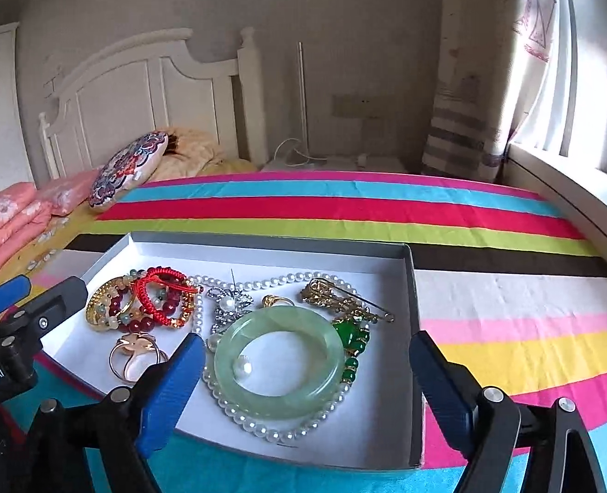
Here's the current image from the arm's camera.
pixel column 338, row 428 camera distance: 13.1 cm
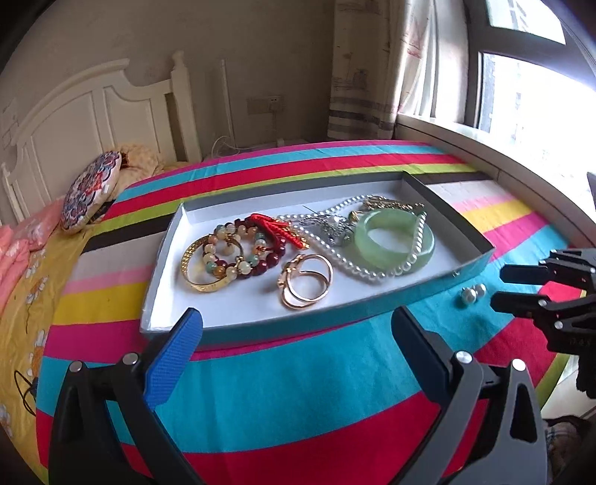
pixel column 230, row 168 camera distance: 40.4 cm
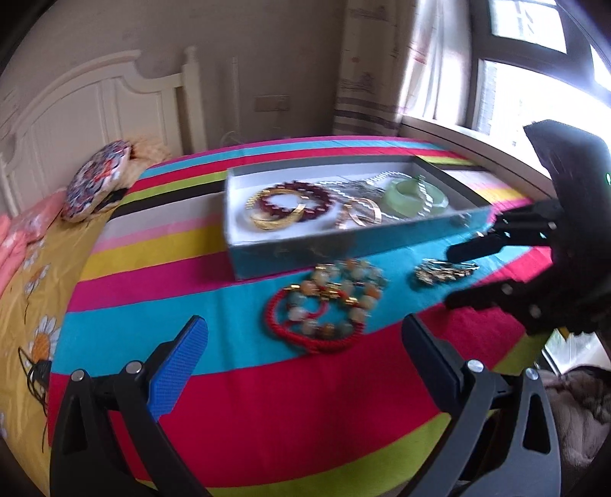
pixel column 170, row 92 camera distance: 76.0 cm
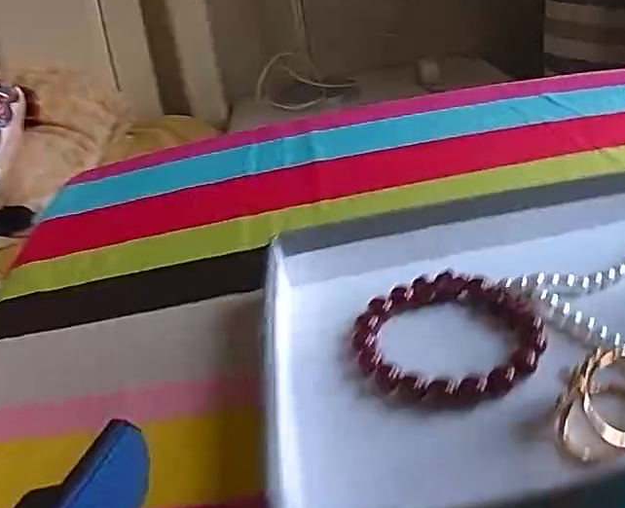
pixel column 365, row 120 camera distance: 50.9 cm
